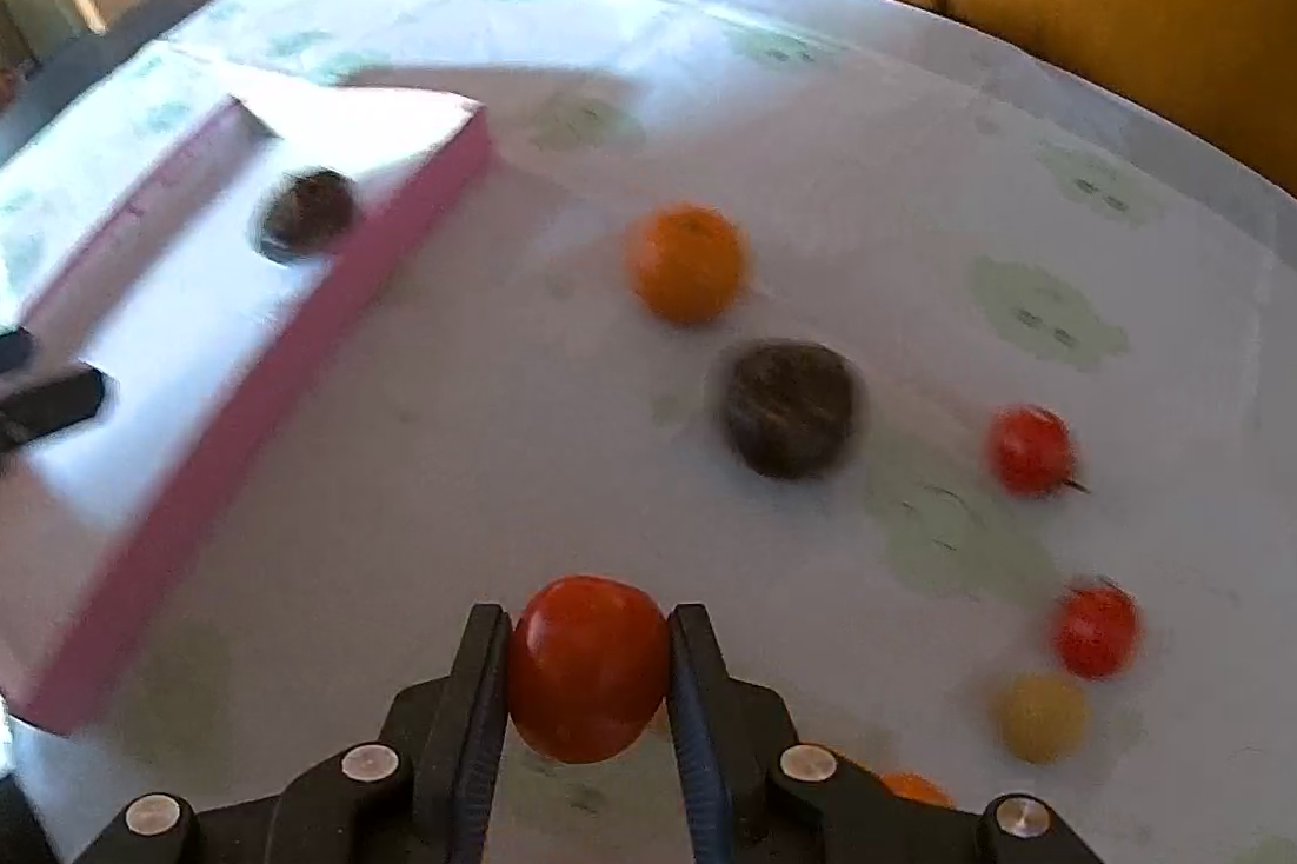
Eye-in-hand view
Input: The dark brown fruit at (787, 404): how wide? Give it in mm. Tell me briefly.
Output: Close to 39 millimetres.
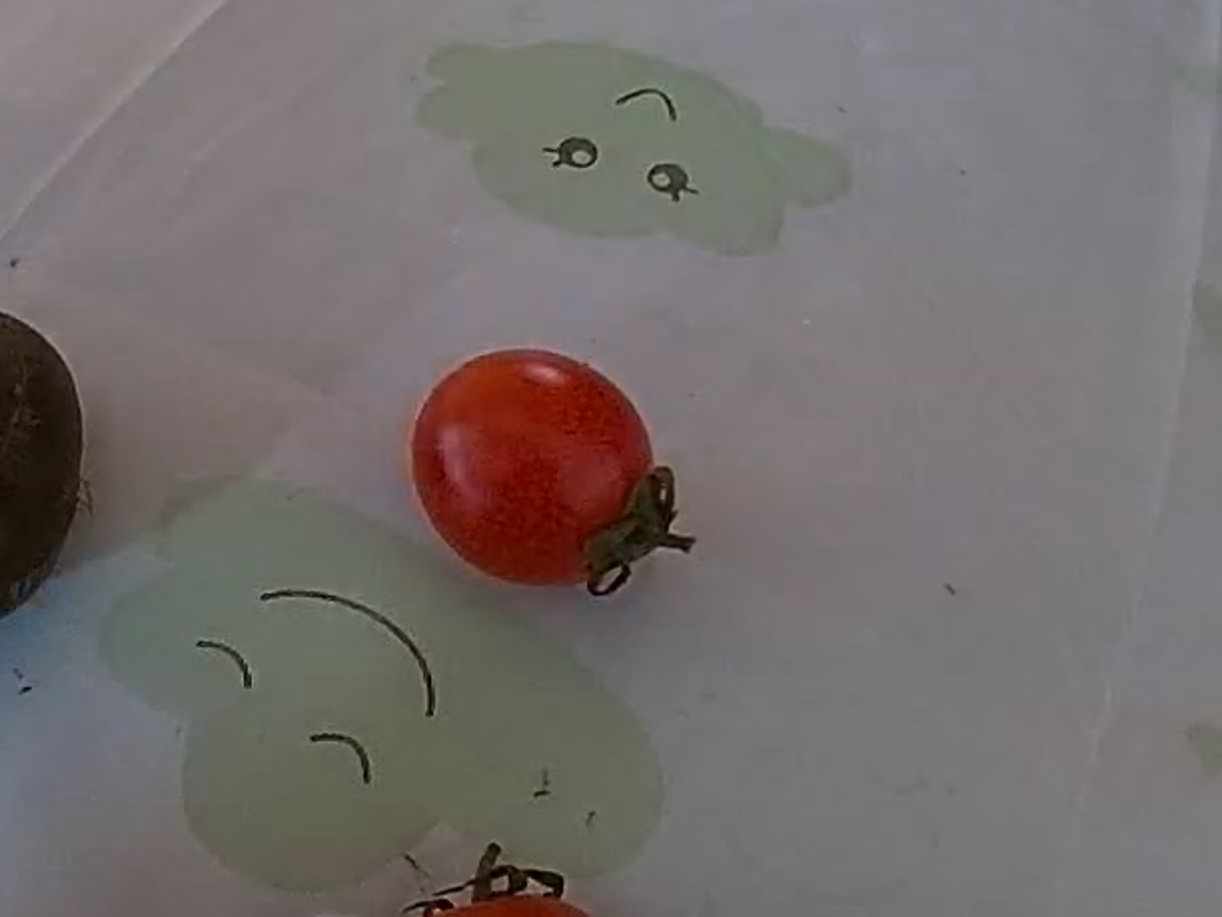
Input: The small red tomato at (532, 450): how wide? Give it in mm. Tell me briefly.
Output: Close to 25 millimetres.
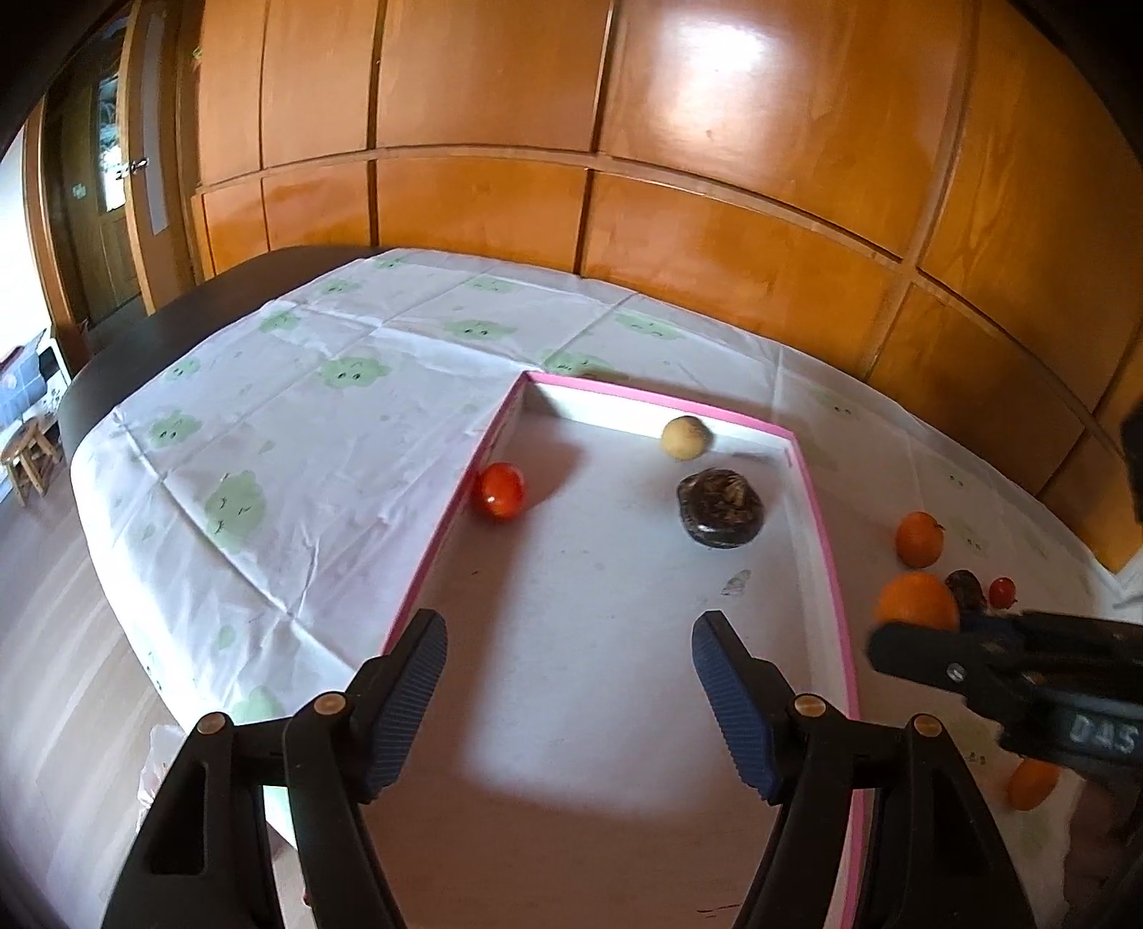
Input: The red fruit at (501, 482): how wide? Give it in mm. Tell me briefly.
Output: Close to 24 millimetres.
